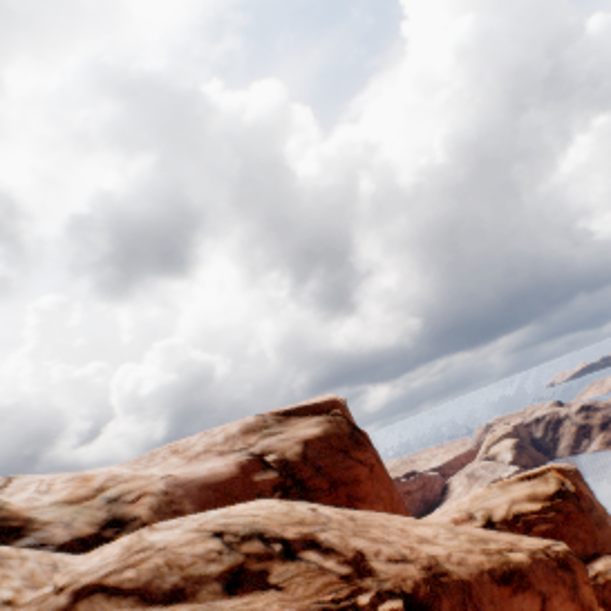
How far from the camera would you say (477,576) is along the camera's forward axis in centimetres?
1602

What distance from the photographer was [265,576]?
1428 cm

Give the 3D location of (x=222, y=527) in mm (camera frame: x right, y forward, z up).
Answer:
(-1840, 15833, -5078)

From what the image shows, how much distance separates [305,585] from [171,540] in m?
3.10

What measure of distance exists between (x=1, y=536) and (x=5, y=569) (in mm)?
2444

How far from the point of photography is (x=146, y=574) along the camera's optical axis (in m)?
14.2

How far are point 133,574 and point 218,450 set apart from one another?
10001 millimetres

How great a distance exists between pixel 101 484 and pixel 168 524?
17.7ft

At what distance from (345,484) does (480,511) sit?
17.1 metres

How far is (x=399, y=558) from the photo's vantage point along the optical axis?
15868 millimetres

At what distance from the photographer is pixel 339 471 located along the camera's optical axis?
23.8 m

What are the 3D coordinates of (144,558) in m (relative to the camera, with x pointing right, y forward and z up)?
(-3.27, 14.54, -5.28)

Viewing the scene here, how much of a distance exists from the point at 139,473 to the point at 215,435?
3.36 meters

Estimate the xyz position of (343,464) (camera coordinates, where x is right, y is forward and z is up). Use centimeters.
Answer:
(133, 2419, -563)

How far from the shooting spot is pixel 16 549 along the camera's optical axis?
15.4 m

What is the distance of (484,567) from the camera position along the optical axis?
54.1 feet

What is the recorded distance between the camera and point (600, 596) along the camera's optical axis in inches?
1224

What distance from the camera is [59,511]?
61.6ft
